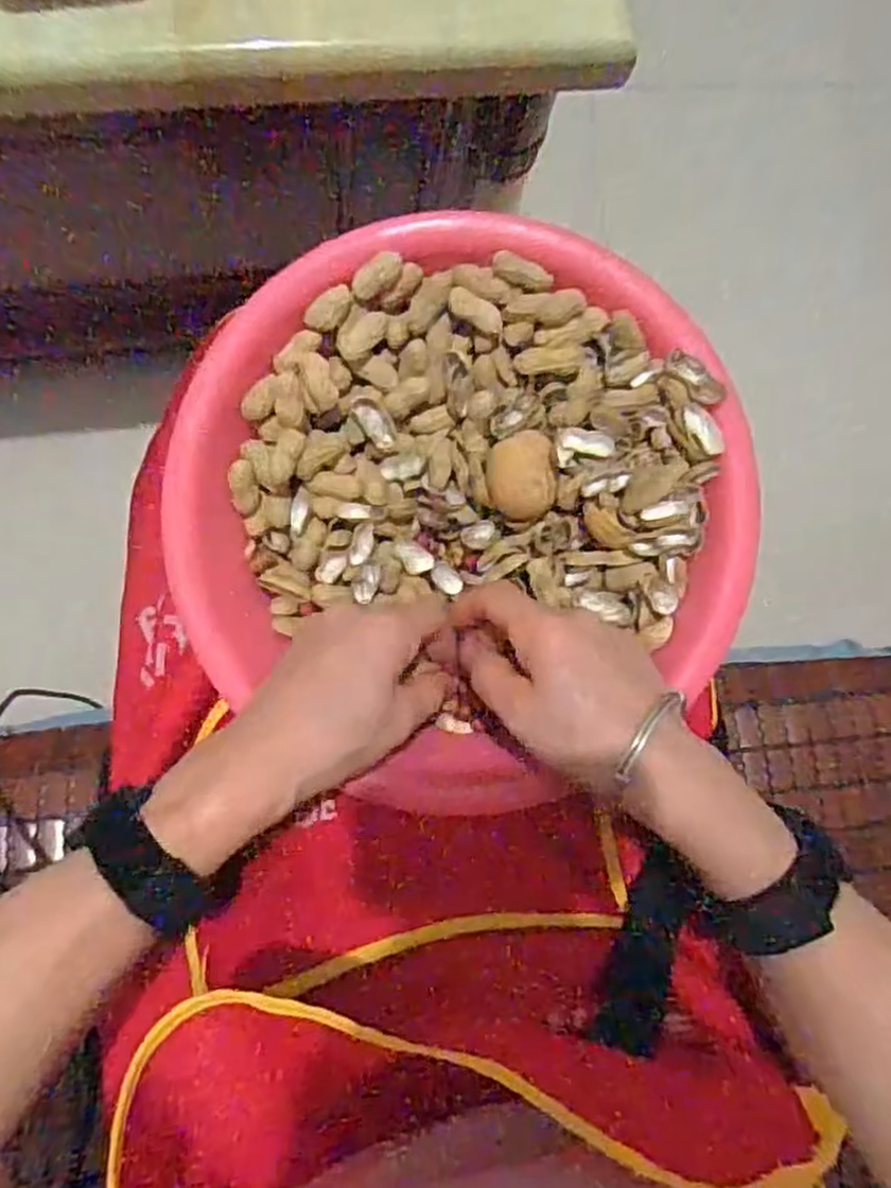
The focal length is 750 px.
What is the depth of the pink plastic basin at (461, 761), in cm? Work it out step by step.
Edges: (461, 213), (461, 816)
True size ≈ 29.3 cm
Apparent size = 816 − 213 = 603 px
Depth = focal length × true size ÷ apparent size = 750 × 29.3 ÷ 603 = 36.4 cm
